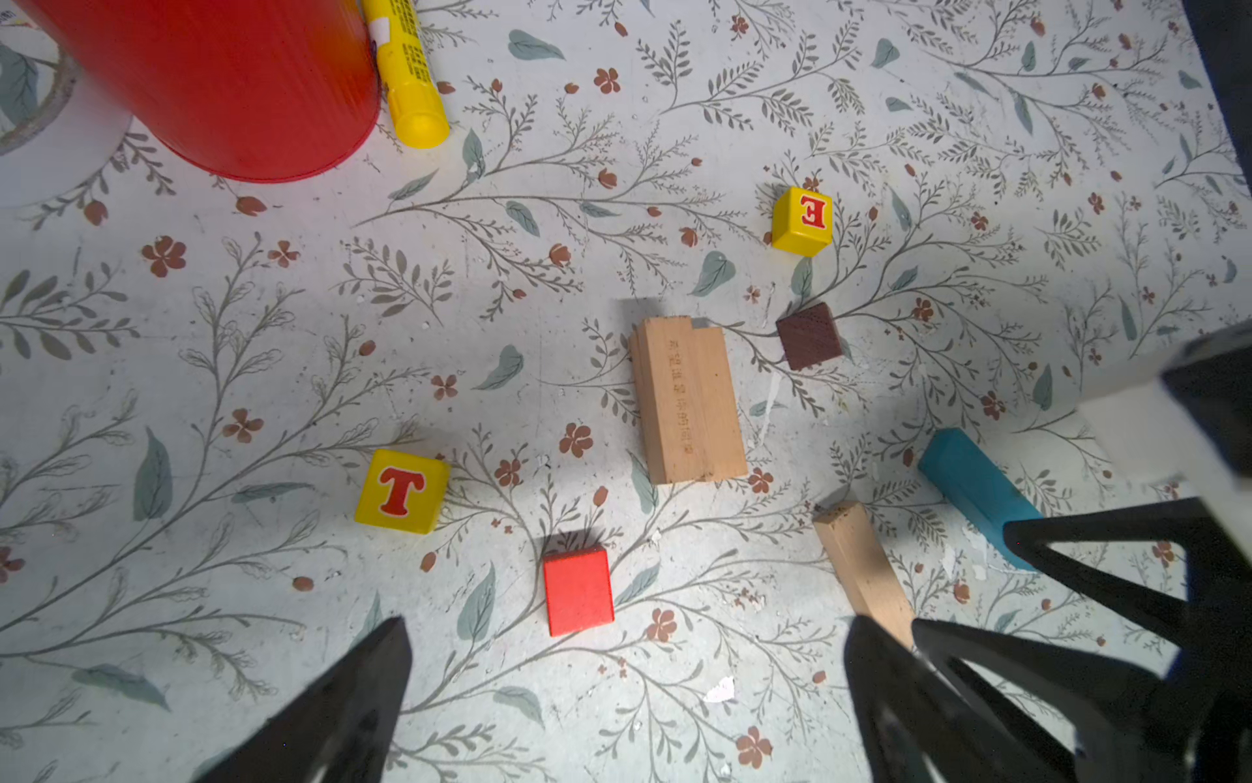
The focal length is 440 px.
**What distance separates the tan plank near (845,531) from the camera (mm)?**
About 237 millimetres.

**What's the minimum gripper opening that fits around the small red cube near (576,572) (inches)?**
About 1.2 inches.

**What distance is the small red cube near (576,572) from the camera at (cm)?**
About 20.0 centimetres.

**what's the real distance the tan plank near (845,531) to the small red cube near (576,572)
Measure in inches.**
About 5.7 inches.

